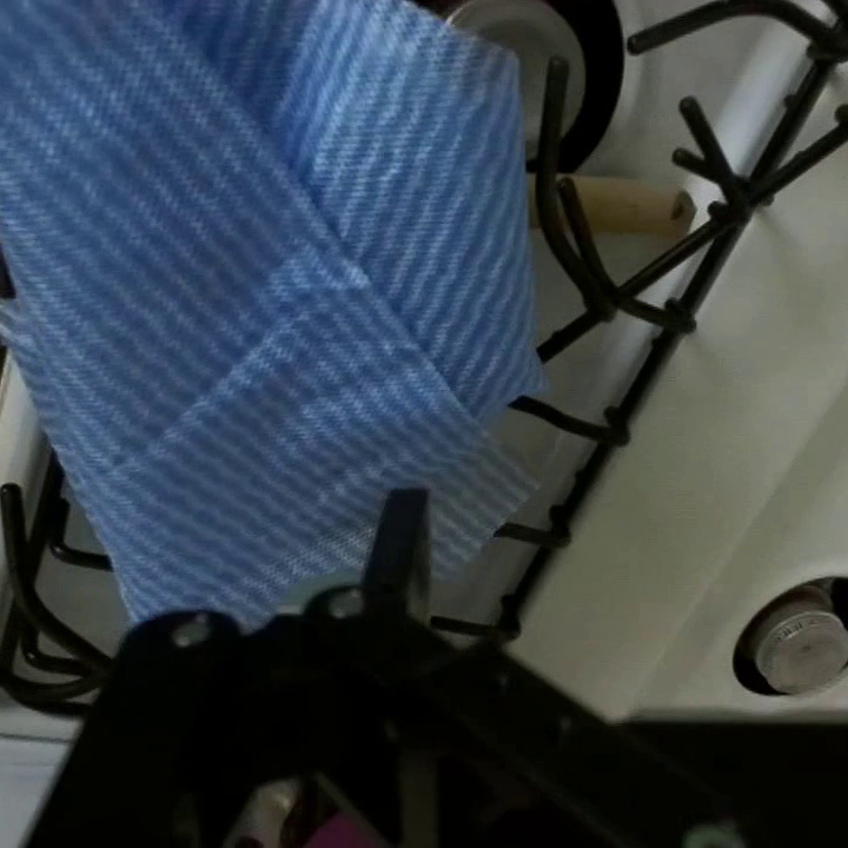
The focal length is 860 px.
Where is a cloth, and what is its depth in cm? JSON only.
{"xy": [244, 157], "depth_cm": 21.9}
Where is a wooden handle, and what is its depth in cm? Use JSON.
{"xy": [631, 207], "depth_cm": 35.8}
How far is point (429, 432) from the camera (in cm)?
27.6
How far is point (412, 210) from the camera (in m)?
0.23
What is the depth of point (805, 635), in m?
0.54
